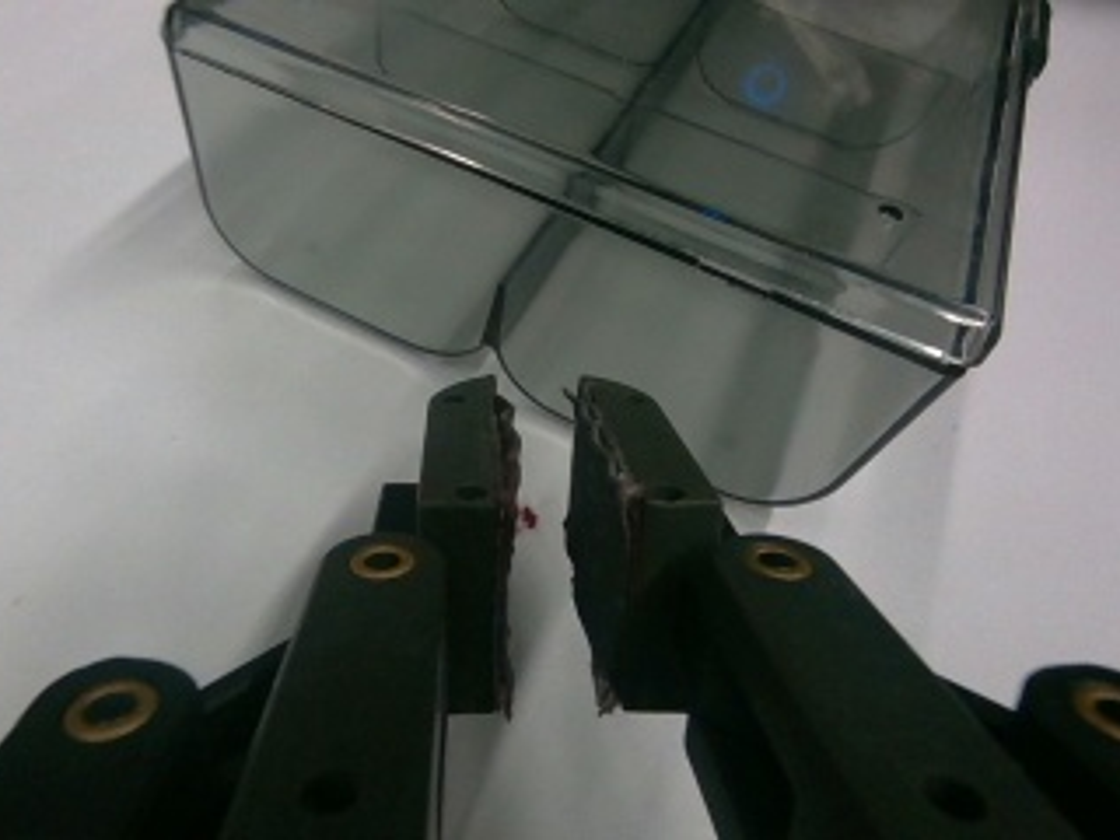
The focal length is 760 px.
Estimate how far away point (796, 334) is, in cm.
10.0
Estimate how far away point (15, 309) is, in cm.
14.1
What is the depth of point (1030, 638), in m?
0.13
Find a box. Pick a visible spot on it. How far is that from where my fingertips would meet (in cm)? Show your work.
Where the fingertips would meet: at (530, 471), depth ≈ 11.4 cm
Box: at (663, 194), depth ≈ 10.1 cm
Ahead = object depth - fingertip depth = 10.1 - 11.4 = -1.3 cm
Right of the fingertips ≈ 1.7 cm
Down from the fingertips ≈ -3.8 cm
Straight-line distance = √(ahead² + right² + down²) = √((-1.3)² + 1.7² + (-3.8)²) = 4.4 cm
